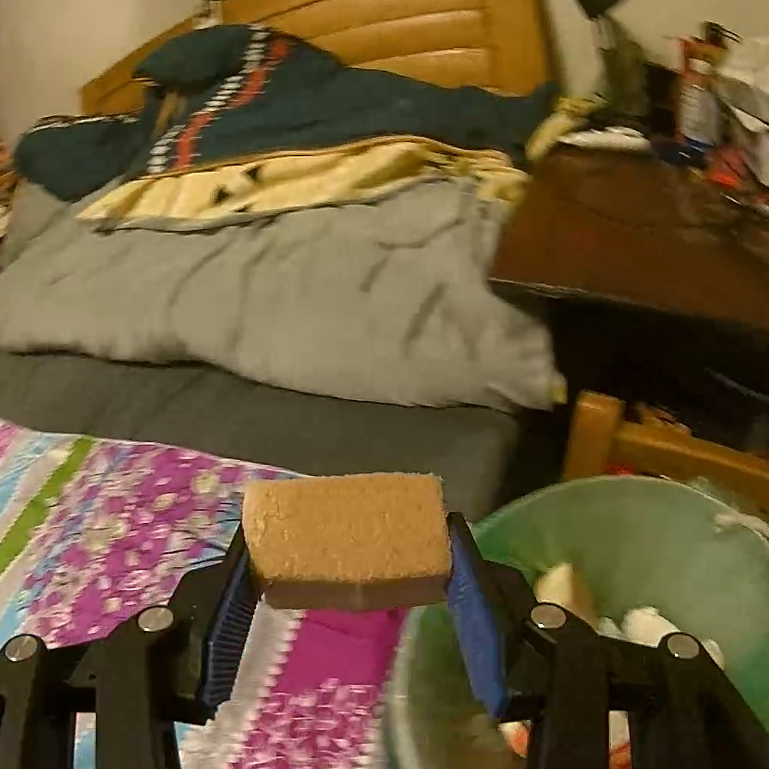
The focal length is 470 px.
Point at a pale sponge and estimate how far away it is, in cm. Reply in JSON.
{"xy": [360, 541], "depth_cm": 10.3}
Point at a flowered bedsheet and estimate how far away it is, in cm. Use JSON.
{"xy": [67, 534], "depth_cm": 41.9}
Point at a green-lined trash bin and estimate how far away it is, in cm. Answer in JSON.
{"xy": [648, 541], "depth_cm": 27.3}
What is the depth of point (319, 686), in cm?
26.6
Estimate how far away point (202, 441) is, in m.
0.47
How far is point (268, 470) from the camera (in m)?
0.42
